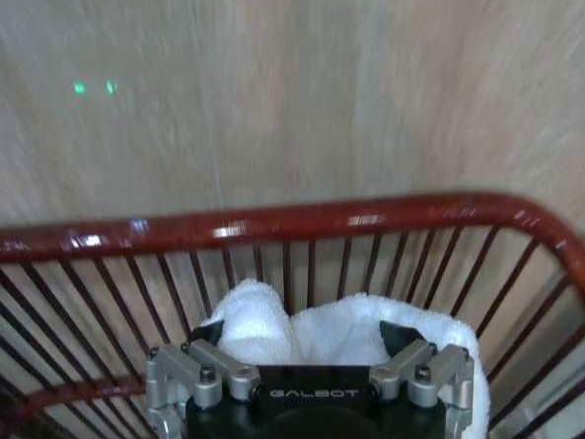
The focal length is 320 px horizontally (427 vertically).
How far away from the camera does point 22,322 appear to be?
229 mm

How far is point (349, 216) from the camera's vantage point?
20.5 cm

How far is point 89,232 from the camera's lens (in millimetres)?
176

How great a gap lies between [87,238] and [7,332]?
0.127m

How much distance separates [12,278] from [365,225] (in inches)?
9.06

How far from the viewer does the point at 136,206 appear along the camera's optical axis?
21.9cm

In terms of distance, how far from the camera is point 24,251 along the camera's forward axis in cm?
17.8

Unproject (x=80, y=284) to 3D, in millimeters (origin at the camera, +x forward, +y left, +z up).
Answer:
(209, 140, -32)

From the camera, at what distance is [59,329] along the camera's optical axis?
23.8 centimetres

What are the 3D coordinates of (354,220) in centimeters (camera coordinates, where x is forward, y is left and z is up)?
(20.5, -4.0, -0.1)

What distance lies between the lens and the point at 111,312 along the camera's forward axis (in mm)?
231

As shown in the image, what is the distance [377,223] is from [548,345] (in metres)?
0.171

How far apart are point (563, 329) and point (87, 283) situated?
341 millimetres

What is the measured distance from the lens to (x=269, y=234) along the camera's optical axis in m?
0.198

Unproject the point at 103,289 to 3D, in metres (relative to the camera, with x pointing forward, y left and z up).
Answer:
(0.216, 0.129, -0.036)

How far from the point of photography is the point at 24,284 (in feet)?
0.683

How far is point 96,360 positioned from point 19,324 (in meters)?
0.058
